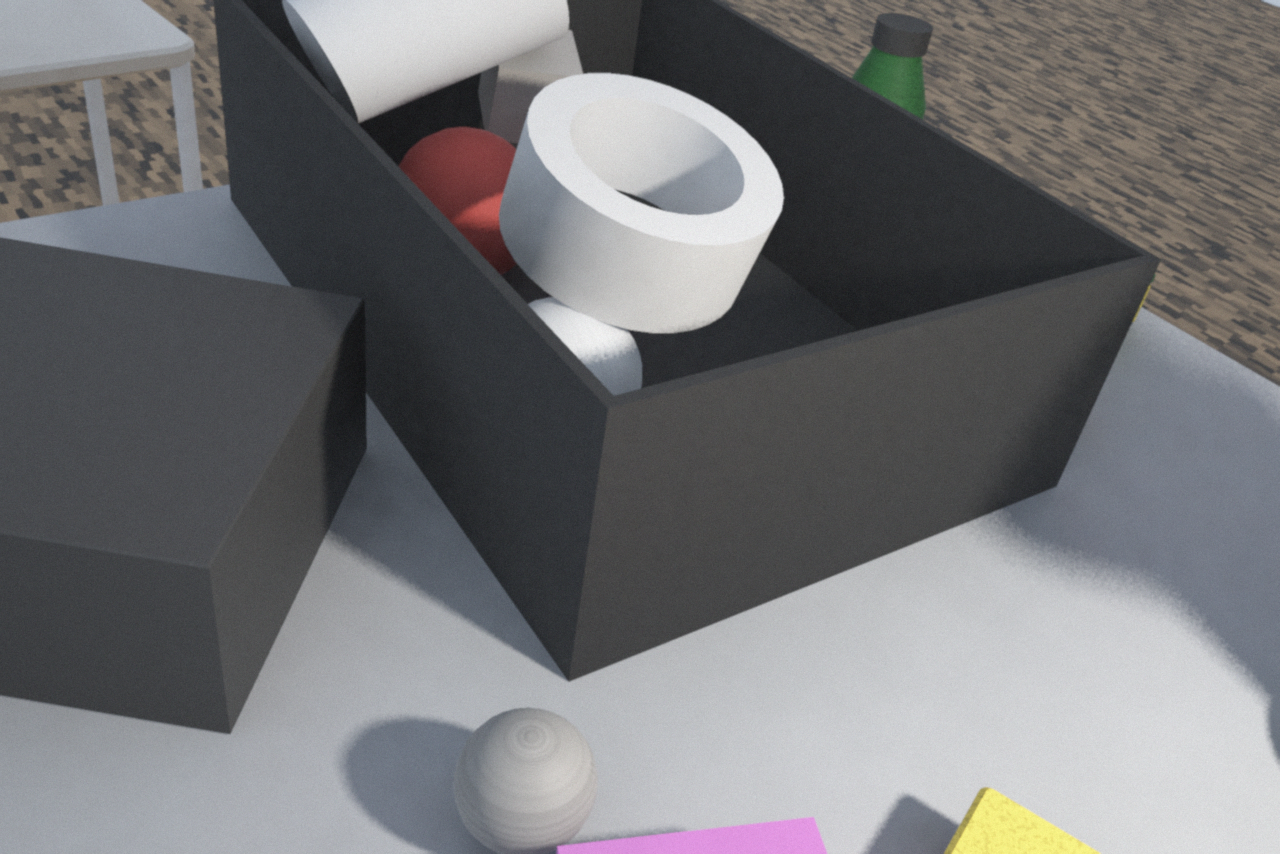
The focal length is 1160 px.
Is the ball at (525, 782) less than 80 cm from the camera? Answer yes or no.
Yes.

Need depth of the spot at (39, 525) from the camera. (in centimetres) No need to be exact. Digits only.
33

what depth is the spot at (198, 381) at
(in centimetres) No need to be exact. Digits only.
39

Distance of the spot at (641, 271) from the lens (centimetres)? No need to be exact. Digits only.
45

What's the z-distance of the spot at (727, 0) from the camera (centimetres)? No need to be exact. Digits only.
368

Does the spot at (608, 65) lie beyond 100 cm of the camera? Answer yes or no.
No.

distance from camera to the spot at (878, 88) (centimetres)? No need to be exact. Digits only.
61

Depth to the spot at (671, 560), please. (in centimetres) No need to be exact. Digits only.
40

